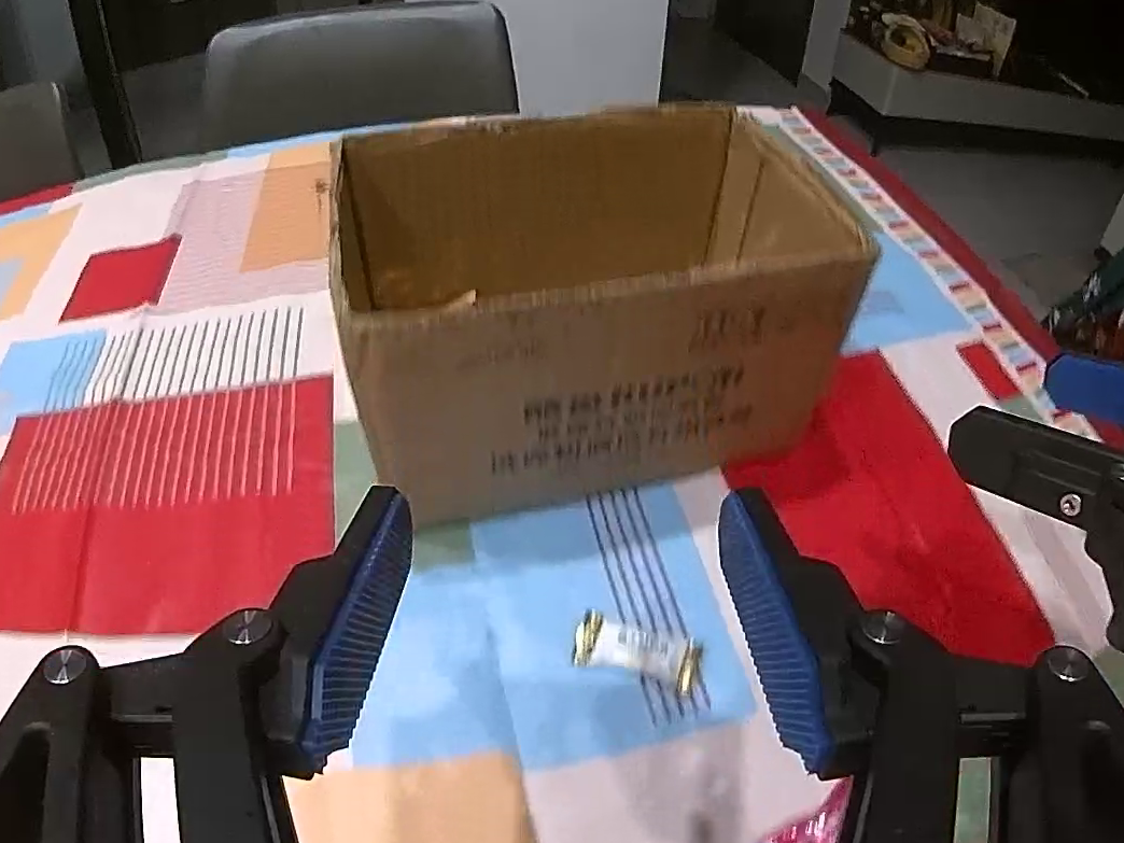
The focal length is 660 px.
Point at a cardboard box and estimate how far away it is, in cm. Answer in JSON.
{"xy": [617, 296], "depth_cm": 24.3}
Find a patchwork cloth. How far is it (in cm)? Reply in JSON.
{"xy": [25, 427], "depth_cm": 35.2}
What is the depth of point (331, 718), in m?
0.073
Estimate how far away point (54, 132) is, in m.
0.596
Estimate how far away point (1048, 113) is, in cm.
227.5
